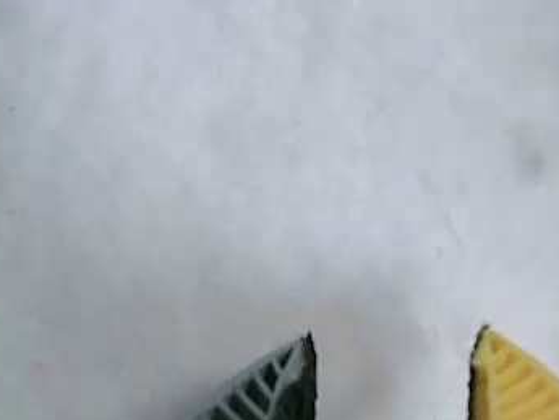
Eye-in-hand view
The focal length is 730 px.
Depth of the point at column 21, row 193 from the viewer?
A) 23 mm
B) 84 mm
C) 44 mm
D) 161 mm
D) 161 mm
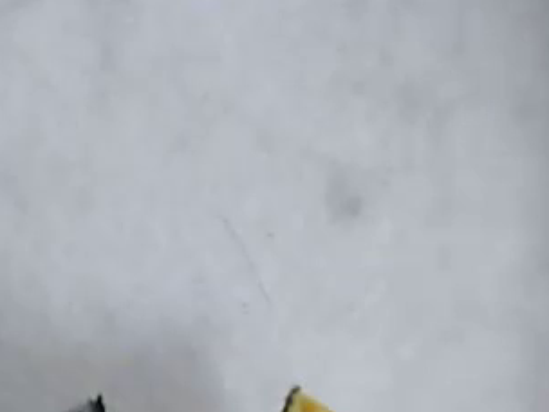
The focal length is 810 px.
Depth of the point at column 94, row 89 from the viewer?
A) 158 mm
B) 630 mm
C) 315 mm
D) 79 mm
A) 158 mm
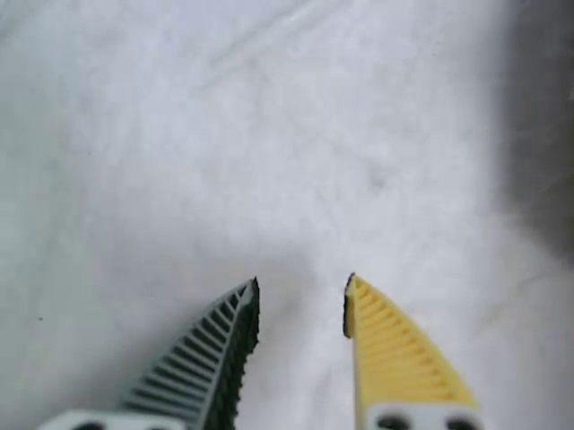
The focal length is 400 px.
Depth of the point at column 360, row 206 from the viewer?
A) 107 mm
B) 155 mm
B) 155 mm
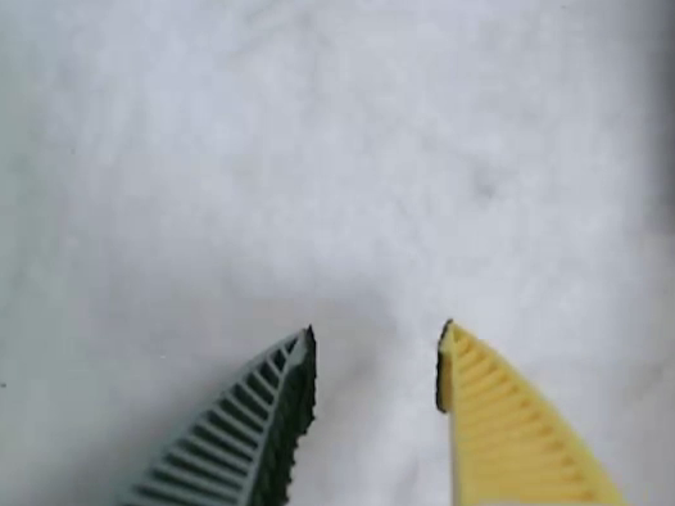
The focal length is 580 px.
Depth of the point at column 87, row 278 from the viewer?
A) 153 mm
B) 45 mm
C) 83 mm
A) 153 mm
